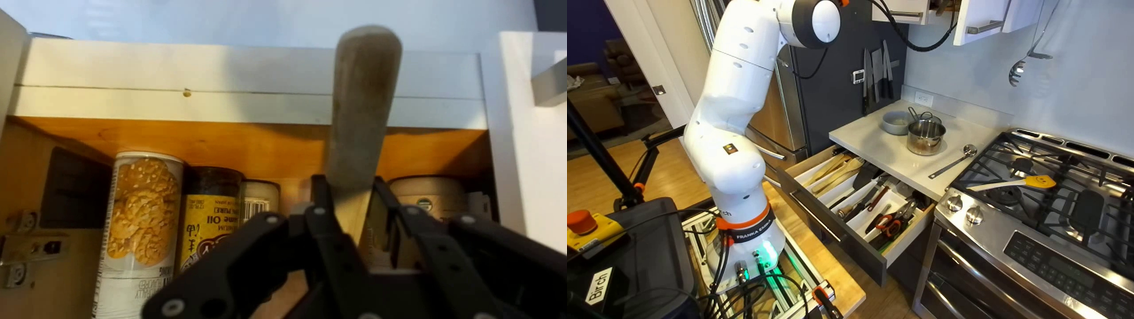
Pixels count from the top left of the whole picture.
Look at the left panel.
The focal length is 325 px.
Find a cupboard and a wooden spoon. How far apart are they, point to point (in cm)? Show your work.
Cupboard: pixel (177, 105), depth ~ 19.1 cm
Wooden spoon: pixel (364, 102), depth ~ 12.2 cm
Offset in the image plane ~ 9.4 cm
Depth offset = 19.1 - 12.2 = 6.9 cm
Straight-line distance = sqrt(offset in the image plane**2 + depth offset**2) = sqrt(9.4**2 + 6.9**2) = 11.7 cm
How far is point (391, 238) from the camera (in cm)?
13.1
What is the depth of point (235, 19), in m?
0.546
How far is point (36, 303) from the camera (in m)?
0.216
